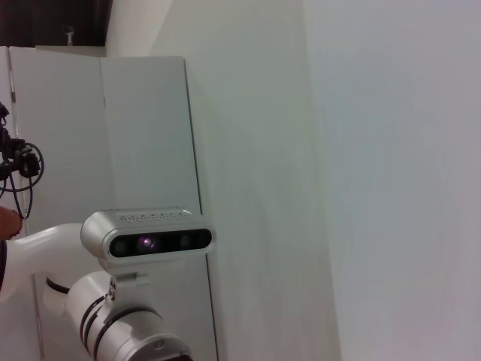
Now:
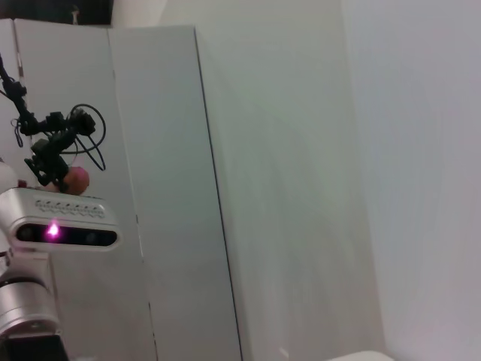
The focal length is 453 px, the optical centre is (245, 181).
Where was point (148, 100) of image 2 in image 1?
[137, 126]
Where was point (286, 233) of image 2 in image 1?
[263, 260]
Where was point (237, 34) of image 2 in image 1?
[223, 70]
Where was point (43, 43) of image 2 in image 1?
[38, 70]
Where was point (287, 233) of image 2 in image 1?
[264, 260]
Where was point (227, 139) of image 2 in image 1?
[211, 167]
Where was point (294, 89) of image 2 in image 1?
[272, 126]
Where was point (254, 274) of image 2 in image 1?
[233, 297]
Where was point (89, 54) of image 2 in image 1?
[81, 81]
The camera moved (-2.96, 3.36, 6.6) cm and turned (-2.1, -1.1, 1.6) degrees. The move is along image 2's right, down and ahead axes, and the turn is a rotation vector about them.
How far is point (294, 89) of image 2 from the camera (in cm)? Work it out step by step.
Match in image 1: (272, 126)
Lens distortion: small
Without the rotation = (272, 126) rotated by (2.1, 1.1, -1.6) degrees = (279, 108)
Disparity in y = 108 - 89 = 19 px
Pixels from centre = 108 - 181 = -73 px
Depth = (focal length * move down - pixels from centre * move ahead) / disparity = (453 * 3.36 - (-73) * 6.6) / 19 = (1522.08 - (-481.8)) / 19 = 2003.88 / 19 = 105.5 cm
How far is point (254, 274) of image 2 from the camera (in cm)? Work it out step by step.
Match in image 1: (233, 297)
Lens distortion: small
Without the rotation = (233, 297) rotated by (2.1, 1.1, -1.6) degrees = (245, 280)
Disparity in x = 245 - 254 = -9 px, too small to triangulate
Depth by eye ~ 145.1 cm
